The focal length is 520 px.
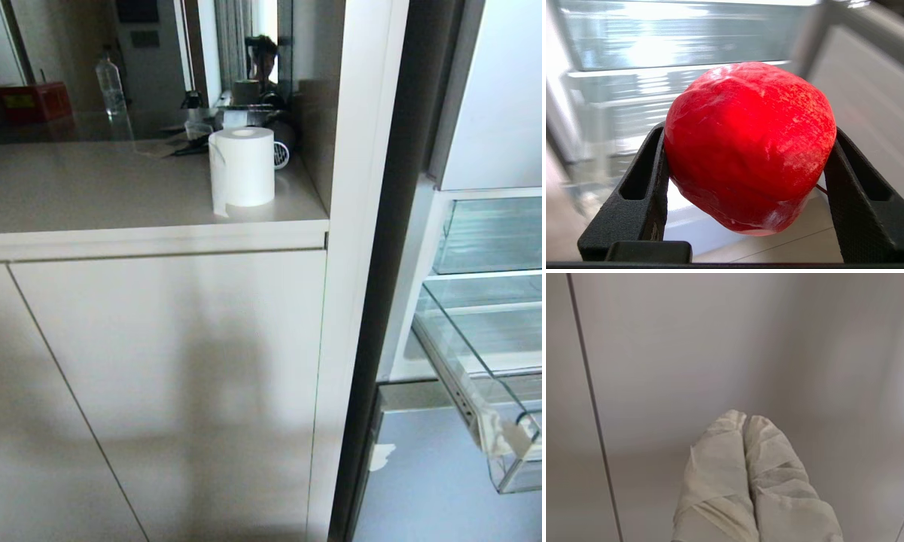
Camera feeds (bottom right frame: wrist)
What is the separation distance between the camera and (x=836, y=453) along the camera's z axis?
703mm

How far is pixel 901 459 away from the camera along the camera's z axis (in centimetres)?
74.3

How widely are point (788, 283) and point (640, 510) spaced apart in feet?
1.153

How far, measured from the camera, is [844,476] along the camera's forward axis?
0.741 m

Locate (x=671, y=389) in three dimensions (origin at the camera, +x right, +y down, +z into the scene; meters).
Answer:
(-0.059, -0.019, 0.575)

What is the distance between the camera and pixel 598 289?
1.592ft

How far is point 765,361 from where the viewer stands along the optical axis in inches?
22.85

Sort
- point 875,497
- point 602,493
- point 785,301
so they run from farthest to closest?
point 875,497
point 602,493
point 785,301

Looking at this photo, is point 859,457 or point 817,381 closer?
point 817,381

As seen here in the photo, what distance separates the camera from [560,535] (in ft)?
2.256

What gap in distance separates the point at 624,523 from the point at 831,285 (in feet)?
1.323

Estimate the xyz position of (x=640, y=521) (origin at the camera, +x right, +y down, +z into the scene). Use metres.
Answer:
(-0.117, 0.157, 0.707)

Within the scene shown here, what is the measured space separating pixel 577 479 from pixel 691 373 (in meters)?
0.200

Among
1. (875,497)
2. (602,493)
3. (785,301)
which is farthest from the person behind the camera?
(875,497)

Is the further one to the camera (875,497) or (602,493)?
(875,497)

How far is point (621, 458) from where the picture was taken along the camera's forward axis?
0.624 m

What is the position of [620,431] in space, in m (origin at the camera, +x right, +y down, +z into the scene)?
(-0.120, 0.028, 0.595)

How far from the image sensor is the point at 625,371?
54.7 cm

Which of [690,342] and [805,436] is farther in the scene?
[805,436]

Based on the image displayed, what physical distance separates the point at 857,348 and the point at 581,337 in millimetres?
299

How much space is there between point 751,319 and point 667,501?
279mm

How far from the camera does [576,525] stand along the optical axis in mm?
680

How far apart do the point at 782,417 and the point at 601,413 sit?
21.4 cm
